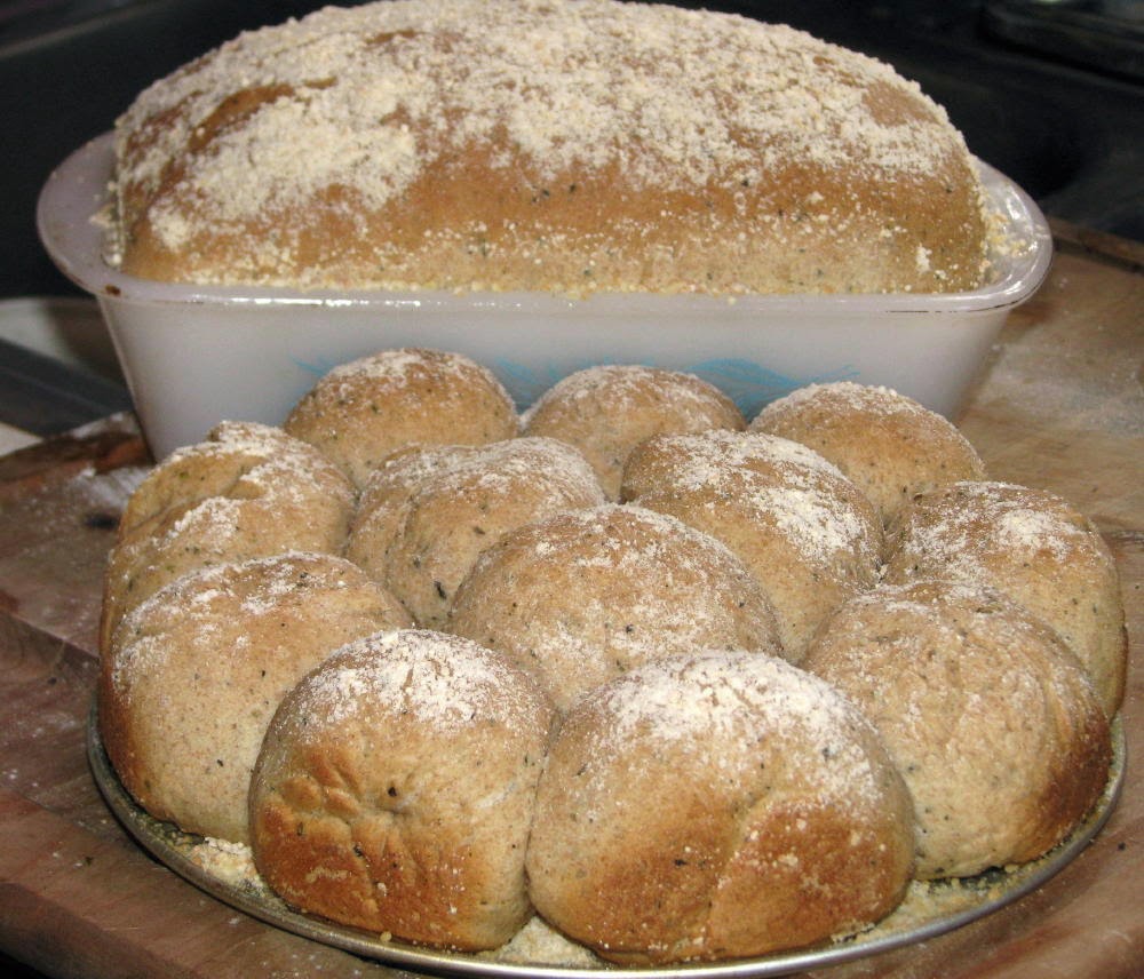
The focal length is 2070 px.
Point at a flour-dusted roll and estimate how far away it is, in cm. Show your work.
Position in the image: (716, 814)
Edge pixels: (534, 828), (908, 801)
Span in pixels = √((908 − 534)² + (828 − 801)²) = 375 px
True span ≈ 7.2 cm
Depth = focal length × true span ÷ span in pixels = 2070 × 7.2 ÷ 375 = 39.7 cm
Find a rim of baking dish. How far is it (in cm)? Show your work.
Position in the image: (92, 269)
Edge pixels: (44, 241), (1039, 283)
Span in pixels = √((1039 − 44)² + (283 − 241)²) = 996 px
True span ≈ 27.2 cm
Depth = focal length × true span ÷ span in pixels = 2070 × 27.2 ÷ 996 = 56.5 cm
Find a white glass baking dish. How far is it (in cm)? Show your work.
Position in the image: (518, 333)
Edge pixels: (106, 319), (999, 326)
Span in pixels = √((999 − 106)² + (326 − 319)²) = 893 px
True span ≈ 23.9 cm
Depth = focal length × true span ÷ span in pixels = 2070 × 23.9 ÷ 893 = 55.4 cm
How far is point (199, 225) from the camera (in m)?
0.56
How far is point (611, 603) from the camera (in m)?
0.43
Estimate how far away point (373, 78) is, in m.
0.58
